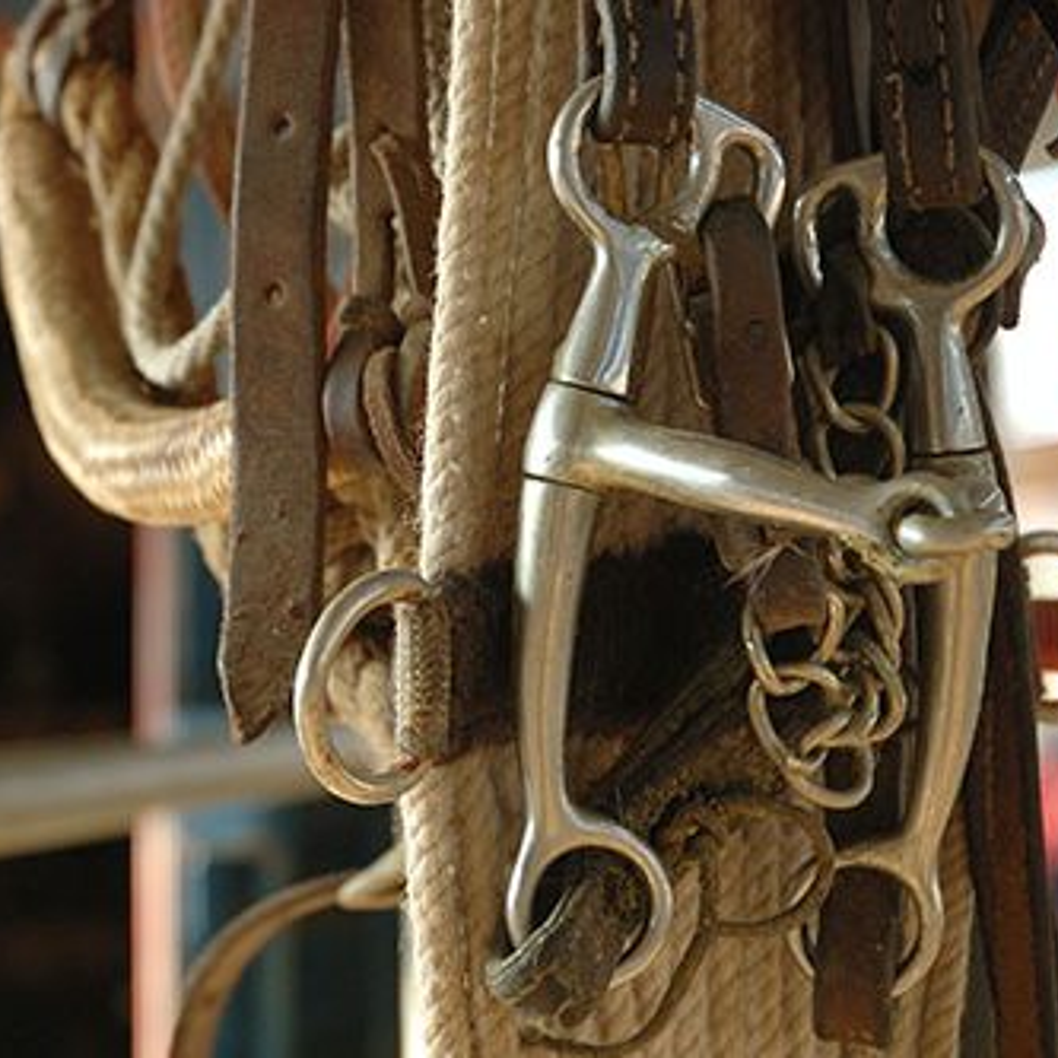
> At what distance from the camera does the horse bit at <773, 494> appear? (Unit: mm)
Close to 656 mm.
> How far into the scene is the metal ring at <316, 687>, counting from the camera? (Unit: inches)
Around 26.6 in.
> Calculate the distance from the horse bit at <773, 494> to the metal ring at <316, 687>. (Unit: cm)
About 10.1 cm, straight-line.
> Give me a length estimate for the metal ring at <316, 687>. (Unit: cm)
Around 4.5 cm long.
